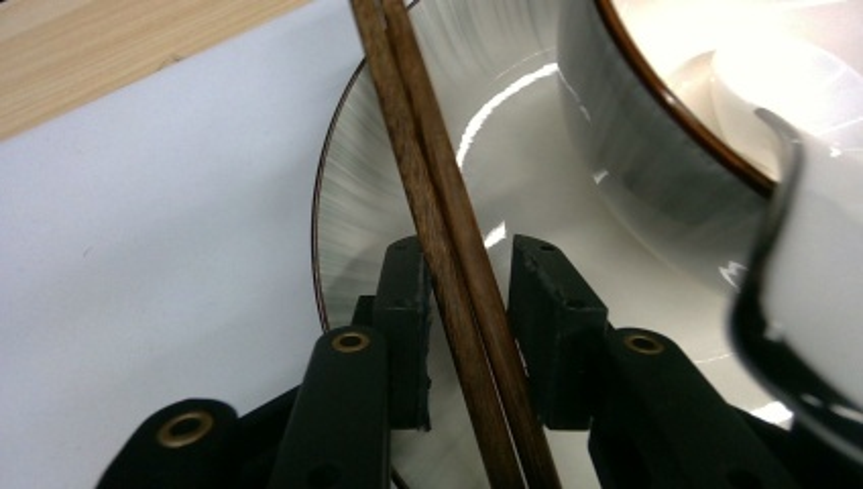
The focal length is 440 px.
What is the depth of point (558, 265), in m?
0.084
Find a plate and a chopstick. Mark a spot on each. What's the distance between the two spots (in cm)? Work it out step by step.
Plate: at (487, 37), depth ≈ 12.9 cm
Chopstick: at (444, 221), depth ≈ 8.9 cm
Gap in the image plane ≈ 5.8 cm
Depth gap = 12.9 - 8.9 = 4.0 cm
Straight-line distance = √(gap in the image plane² + depth gap²) = √(5.8² + 4.0²) = 7.0 cm
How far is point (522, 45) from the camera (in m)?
0.133
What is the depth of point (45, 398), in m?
0.123
